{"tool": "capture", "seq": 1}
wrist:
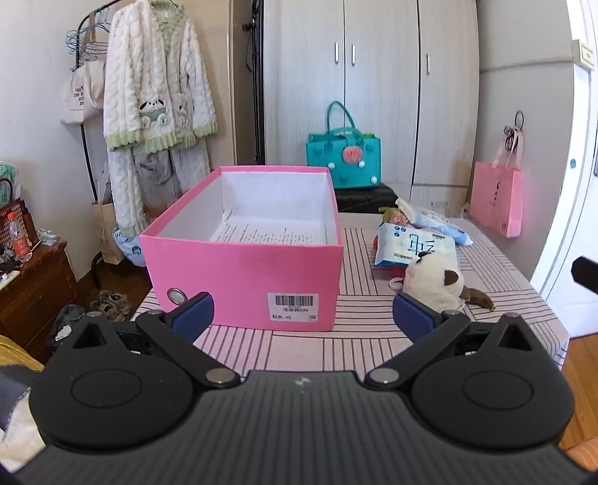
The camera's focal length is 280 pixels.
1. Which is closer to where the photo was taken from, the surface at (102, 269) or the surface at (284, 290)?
The surface at (284, 290)
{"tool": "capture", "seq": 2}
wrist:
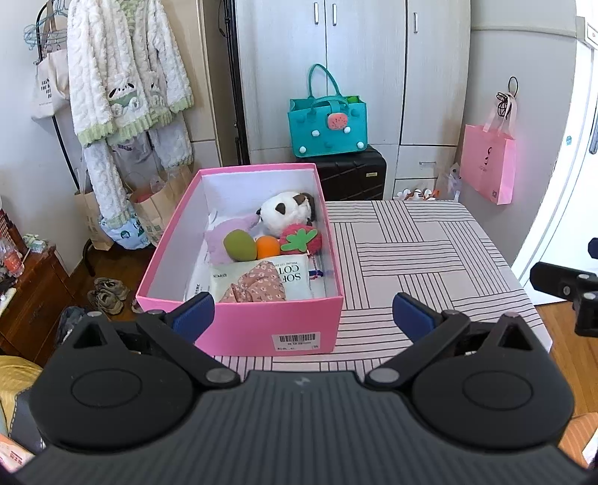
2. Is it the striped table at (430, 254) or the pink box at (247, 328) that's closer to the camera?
The pink box
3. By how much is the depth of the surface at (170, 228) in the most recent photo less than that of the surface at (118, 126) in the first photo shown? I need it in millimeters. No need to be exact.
380 mm
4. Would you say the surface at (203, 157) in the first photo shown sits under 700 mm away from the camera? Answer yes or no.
No
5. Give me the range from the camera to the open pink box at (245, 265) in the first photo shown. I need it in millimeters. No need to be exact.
251 mm
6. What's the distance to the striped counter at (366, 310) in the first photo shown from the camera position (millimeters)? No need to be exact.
321 mm
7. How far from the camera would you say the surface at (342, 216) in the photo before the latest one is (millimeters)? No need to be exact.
564 mm
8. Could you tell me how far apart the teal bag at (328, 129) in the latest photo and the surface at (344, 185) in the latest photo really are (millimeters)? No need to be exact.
229 mm
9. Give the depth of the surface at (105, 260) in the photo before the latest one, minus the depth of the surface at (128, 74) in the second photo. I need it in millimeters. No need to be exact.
550 mm
